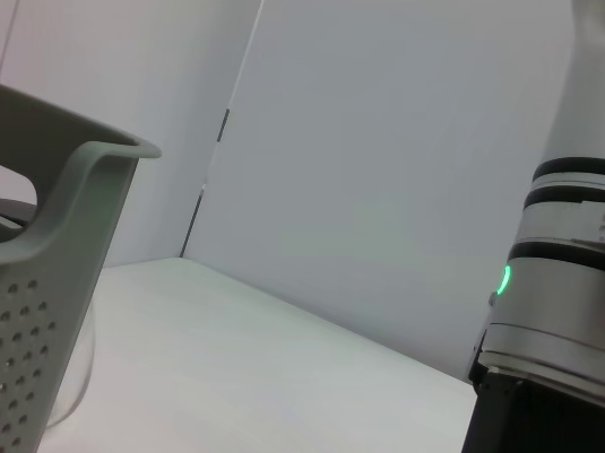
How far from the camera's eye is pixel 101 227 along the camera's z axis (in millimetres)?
260

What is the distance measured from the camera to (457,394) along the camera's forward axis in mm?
722

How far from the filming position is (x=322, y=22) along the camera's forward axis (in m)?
0.836

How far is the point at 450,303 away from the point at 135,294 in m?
0.363

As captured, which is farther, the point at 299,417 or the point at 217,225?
the point at 217,225

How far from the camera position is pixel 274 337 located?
705 millimetres

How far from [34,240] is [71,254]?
0.098 ft

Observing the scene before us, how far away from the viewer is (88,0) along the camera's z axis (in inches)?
22.73

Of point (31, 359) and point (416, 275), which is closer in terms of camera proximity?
point (31, 359)

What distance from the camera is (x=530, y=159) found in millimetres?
781

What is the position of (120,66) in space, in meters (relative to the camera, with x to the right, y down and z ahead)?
(-0.170, -0.150, 0.643)

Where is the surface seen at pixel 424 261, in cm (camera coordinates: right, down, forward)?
(14.3, 4.1, 81.6)

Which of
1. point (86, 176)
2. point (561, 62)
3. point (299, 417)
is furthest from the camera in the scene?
point (561, 62)

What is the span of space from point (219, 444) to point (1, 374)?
24.2 centimetres

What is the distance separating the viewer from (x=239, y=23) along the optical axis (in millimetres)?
824

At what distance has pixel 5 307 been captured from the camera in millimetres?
222

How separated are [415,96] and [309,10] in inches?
6.57

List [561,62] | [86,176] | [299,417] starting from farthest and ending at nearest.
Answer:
1. [561,62]
2. [299,417]
3. [86,176]

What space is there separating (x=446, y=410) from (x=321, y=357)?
0.422ft

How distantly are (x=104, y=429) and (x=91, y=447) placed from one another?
0.080 feet

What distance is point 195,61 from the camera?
76.1 cm

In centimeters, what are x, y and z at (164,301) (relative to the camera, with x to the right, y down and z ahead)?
(-14.2, 7.7, 70.1)
